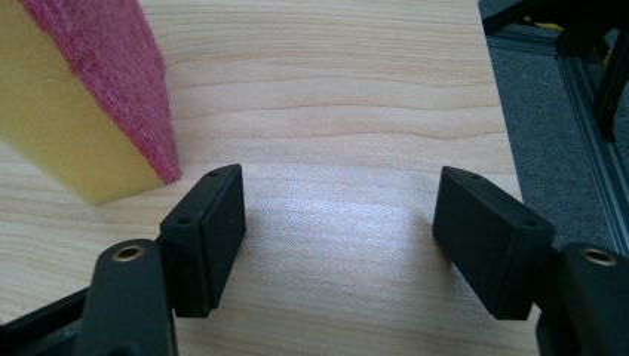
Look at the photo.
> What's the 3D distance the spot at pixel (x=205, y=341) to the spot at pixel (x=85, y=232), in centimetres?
6 centimetres or so.
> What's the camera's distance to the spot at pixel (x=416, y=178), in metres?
The depth is 0.12 metres.
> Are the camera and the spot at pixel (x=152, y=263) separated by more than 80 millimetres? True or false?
False
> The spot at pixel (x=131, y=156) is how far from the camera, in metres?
The spot at pixel (x=131, y=156) sits about 0.09 metres away.
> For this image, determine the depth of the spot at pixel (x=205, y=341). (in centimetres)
Estimated at 9 centimetres.
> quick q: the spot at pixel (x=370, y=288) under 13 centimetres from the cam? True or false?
True
